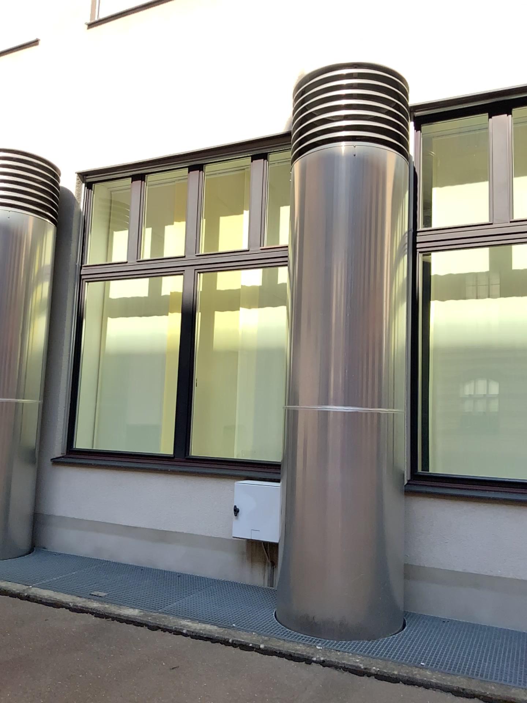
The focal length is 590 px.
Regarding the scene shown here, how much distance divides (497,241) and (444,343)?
0.90 meters

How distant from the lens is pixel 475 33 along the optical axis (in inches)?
168

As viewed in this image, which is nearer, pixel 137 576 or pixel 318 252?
pixel 318 252

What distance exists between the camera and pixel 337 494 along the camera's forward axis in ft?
11.3

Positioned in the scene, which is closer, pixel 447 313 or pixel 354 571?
pixel 354 571

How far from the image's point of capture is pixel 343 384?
11.5ft

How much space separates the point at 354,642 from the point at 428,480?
1265 mm

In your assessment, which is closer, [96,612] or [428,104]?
[96,612]

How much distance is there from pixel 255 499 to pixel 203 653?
131 cm

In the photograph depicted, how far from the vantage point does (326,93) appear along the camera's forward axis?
385cm

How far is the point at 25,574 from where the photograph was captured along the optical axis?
436 centimetres

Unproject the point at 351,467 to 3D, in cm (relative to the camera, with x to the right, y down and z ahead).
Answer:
(51, 69, 346)

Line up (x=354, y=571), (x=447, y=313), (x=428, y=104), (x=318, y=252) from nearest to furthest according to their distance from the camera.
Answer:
(x=354, y=571), (x=318, y=252), (x=428, y=104), (x=447, y=313)

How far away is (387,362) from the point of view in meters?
3.59

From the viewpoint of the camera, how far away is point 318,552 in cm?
343

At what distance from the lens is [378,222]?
3.60 m

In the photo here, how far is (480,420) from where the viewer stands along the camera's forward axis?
4.47 metres

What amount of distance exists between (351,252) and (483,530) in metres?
2.01

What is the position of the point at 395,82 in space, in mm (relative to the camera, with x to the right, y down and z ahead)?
(821, -1678, 3688)

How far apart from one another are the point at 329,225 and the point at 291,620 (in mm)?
2395

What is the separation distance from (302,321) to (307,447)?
77 cm

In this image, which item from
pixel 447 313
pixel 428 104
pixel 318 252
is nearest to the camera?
pixel 318 252

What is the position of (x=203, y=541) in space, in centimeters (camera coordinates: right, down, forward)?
(-49, 154, 472)
